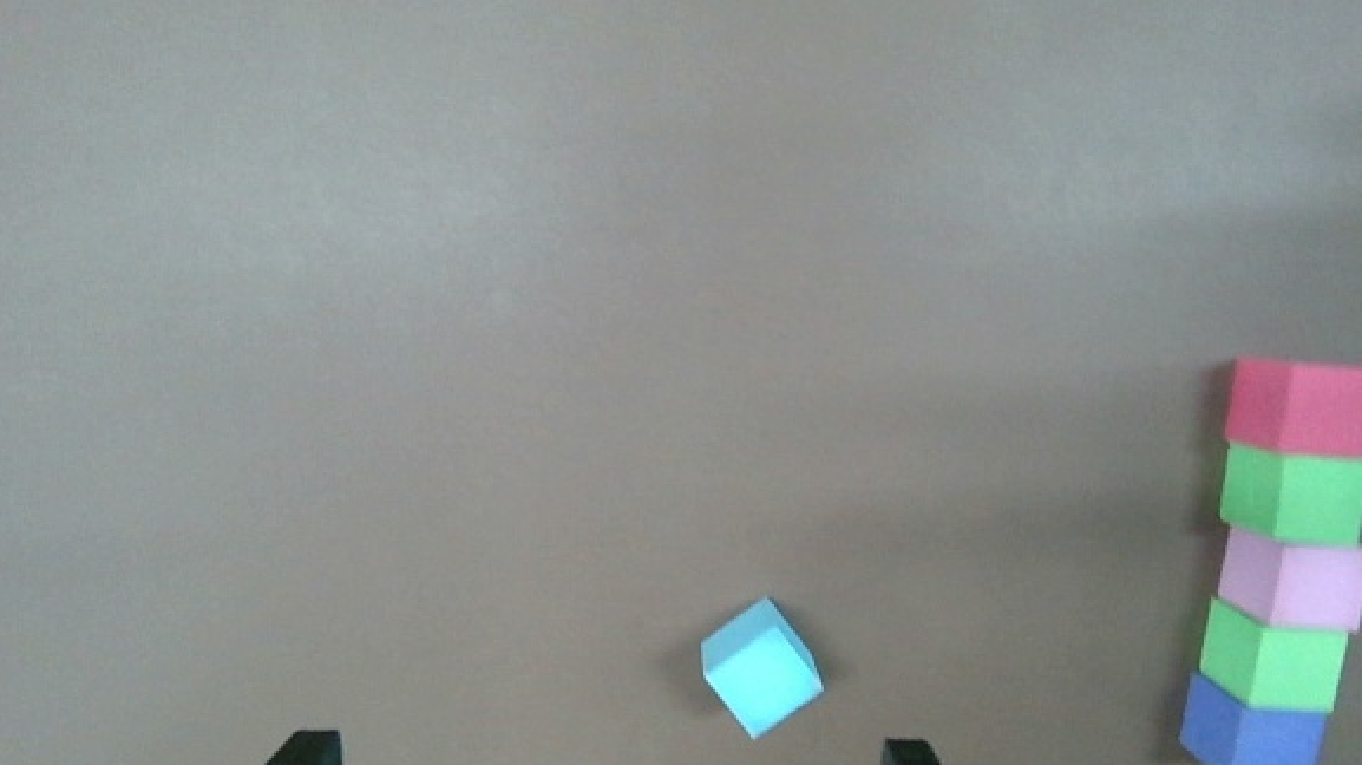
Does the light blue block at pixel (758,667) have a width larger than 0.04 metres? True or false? true
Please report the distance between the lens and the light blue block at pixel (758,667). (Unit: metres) 0.619
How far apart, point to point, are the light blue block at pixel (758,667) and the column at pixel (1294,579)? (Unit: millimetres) 372
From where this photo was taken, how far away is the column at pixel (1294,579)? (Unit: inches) 24.5
